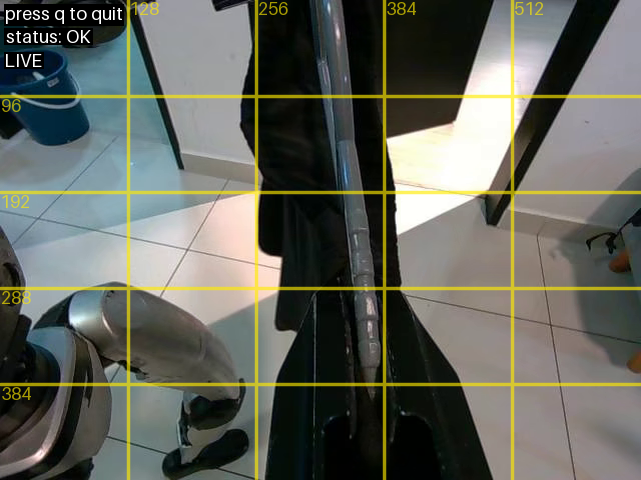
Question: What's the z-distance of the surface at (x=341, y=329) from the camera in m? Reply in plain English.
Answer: Roughly 0.075 m.

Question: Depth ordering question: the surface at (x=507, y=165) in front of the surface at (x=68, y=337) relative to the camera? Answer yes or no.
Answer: No

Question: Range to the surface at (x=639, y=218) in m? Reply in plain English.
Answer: 0.919 m, roughly.

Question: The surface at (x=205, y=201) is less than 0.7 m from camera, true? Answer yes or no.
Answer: No

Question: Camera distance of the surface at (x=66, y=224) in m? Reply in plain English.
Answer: About 1.130 m from the camera.

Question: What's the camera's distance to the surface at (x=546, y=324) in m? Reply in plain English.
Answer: Roughly 1.024 m.

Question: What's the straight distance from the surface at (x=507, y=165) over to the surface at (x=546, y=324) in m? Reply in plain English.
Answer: Best guess: 0.439 m.

